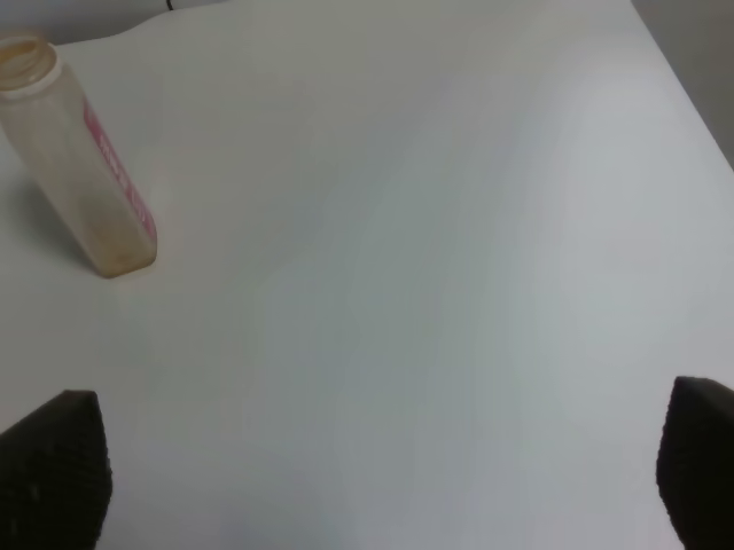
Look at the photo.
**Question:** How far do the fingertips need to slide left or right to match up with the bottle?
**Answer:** 0.148 meters to the left

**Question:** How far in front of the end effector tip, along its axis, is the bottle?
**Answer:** approx. 0.247 meters

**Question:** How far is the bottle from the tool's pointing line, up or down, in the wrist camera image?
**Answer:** 0.009 meters up

